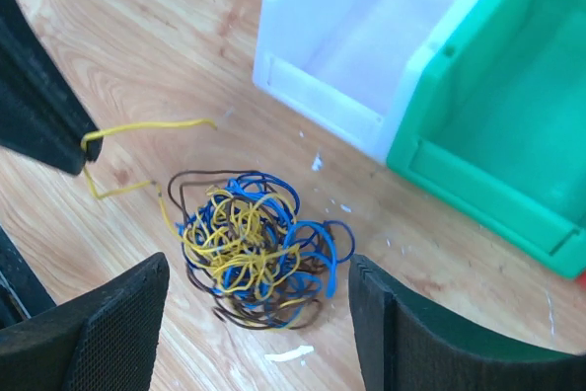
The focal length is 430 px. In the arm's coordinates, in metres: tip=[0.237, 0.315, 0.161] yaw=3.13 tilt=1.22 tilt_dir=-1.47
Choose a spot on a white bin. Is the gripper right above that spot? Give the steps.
White bin: pixel (354, 29)
Where the gripper would land: (333, 309)
Gap right in the image ≈ 0.027 m
Gap up in the image ≈ 0.219 m
Image right, in the arm's axes = (cos(yaw), sin(yaw)) = (cos(3.13), sin(3.13)) = (-1.000, 0.012)
Image up, in the arm's axes = (-sin(yaw), cos(yaw)) = (-0.012, -1.000)
Move = gap right · image right + gap up · image up = 0.027 · (-1.000, 0.012) + 0.219 · (-0.012, -1.000) = (-0.030, -0.219) m
New position = tip + move = (0.237, 0.315) + (-0.030, -0.219) = (0.207, 0.096) m
Distance to move = √((-0.030)² + (-0.219)²) = 0.221 m
Lined up (within 0.02 m)? 0.221 ≥ 0.02, so no
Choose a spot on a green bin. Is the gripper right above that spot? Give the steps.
Green bin: pixel (549, 133)
Where the gripper would land: (333, 309)
Gap right in the image ≈ 0.146 m
Gap up in the image ≈ 0.107 m
Image right, in the arm's axes = (cos(yaw), sin(yaw)) = (cos(3.13), sin(3.13)) = (-1.000, 0.012)
Image up, in the arm's axes = (-sin(yaw), cos(yaw)) = (-0.012, -1.000)
Move = gap right · image right + gap up · image up = 0.146 · (-1.000, 0.012) + 0.107 · (-0.012, -1.000) = (-0.147, -0.105) m
New position = tip + move = (0.237, 0.315) + (-0.147, -0.105) = (0.090, 0.210) m
Distance to move = √((-0.147)² + (-0.105)²) = 0.181 m
Lined up (within 0.02 m)? 0.181 ≥ 0.02, so no
